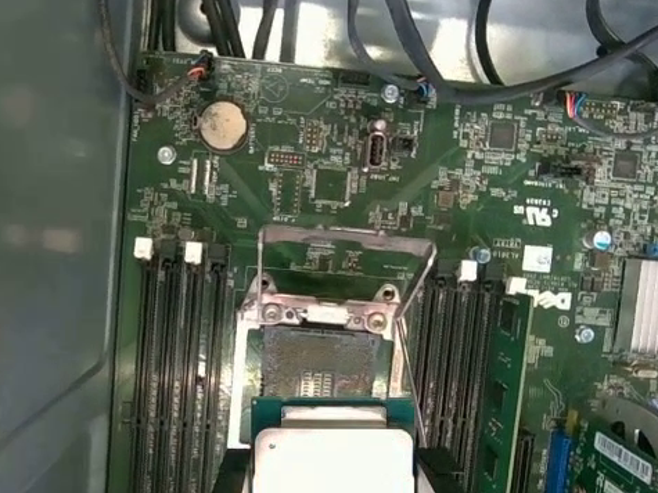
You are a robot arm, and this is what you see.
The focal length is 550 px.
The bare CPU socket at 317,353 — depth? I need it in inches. approximately 9.6 in
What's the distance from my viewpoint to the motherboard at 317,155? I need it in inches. approximately 9.6 in
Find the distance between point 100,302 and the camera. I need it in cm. approximately 22.1 cm
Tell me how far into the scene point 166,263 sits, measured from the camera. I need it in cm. approximately 22.5 cm
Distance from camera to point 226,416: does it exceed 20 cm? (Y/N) Y
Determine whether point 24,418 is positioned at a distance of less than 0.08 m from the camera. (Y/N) N
